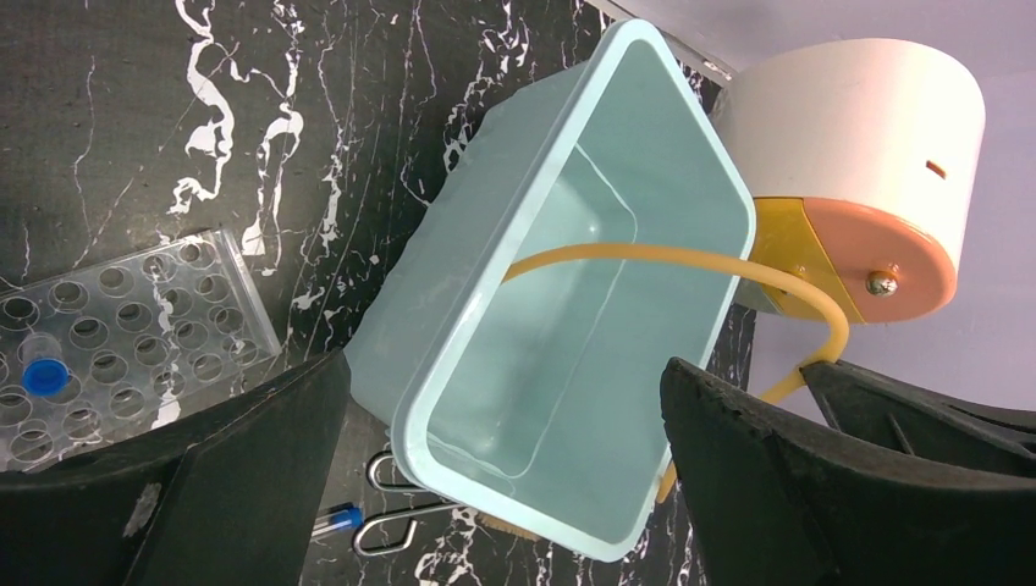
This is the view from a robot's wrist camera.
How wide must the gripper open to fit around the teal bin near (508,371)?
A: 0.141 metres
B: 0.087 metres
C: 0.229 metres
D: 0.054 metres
C
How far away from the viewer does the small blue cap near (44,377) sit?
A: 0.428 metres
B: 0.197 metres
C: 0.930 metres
B
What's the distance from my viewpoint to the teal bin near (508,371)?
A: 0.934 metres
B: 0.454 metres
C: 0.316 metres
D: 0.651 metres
B
